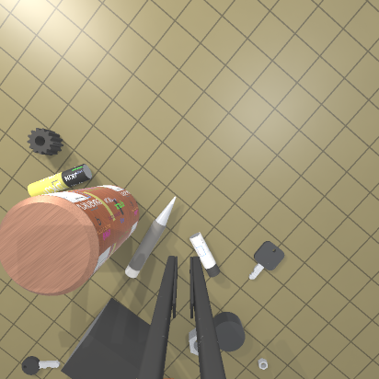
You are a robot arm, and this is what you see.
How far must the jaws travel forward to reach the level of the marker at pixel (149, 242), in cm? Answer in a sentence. In the gripper's forward direction, the gap from the tips to the marker at pixel (149, 242) measures 9 cm.
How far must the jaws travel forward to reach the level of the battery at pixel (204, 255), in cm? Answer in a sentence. In the gripper's forward direction, the gap from the tips to the battery at pixel (204, 255) measures 9 cm.
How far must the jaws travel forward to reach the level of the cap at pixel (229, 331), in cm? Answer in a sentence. In the gripper's forward direction, the gap from the tips to the cap at pixel (229, 331) measures 5 cm.
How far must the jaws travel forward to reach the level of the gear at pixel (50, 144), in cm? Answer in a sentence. In the gripper's forward direction, the gap from the tips to the gear at pixel (50, 144) measures 13 cm.
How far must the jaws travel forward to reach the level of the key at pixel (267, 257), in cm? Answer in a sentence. In the gripper's forward direction, the gap from the tips to the key at pixel (267, 257) measures 9 cm.
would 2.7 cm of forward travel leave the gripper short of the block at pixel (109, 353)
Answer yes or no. no
